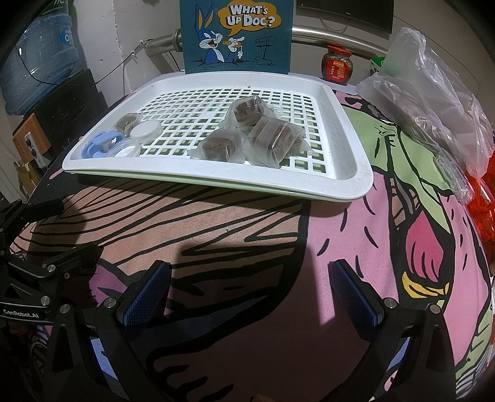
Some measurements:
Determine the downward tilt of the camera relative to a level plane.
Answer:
52 degrees
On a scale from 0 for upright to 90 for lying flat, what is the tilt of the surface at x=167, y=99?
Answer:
89 degrees
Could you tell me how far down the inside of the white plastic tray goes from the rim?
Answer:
3 cm
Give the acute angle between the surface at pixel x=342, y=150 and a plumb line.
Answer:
13 degrees
